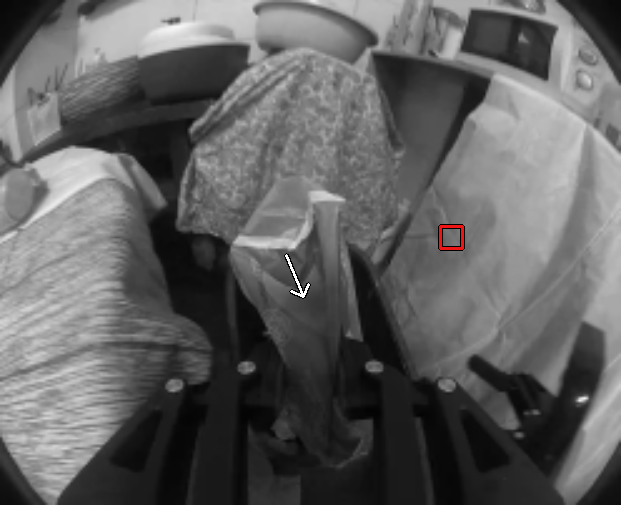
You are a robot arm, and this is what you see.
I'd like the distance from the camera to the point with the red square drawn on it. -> 0.390 m
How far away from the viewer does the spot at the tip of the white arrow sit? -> 0.084 m
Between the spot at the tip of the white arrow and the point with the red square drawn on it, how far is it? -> 0.409 m
